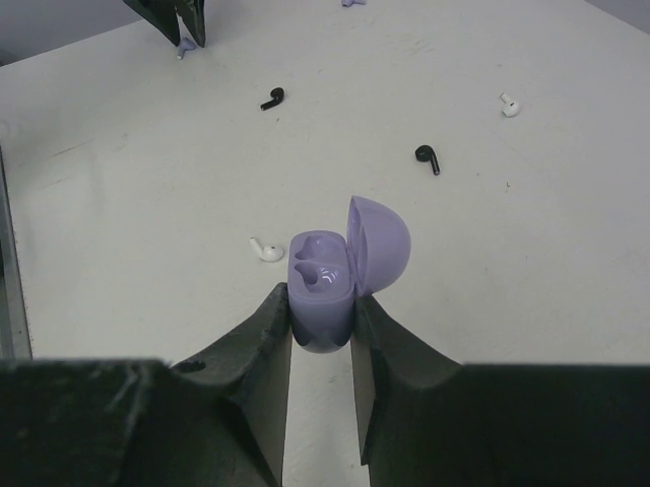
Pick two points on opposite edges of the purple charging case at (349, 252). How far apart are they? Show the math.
Physical size ≈ 5.0 cm
Edge pixels: (291, 326), (386, 207)
Size in the image = sqrt((386 - 291)^2 + (326 - 207)^2) = 152 px
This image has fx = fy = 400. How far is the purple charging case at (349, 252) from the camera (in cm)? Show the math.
Depth = focal length * physical size / size in the image = 400 * 5.0 / 152 = 13.2 cm
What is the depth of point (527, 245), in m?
0.321
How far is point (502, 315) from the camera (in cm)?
29.1
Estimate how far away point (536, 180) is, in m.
0.354
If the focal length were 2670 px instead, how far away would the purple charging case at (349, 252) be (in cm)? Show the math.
Depth = focal length * physical size / size in the image = 2670 * 5.0 / 152 = 87.8 cm
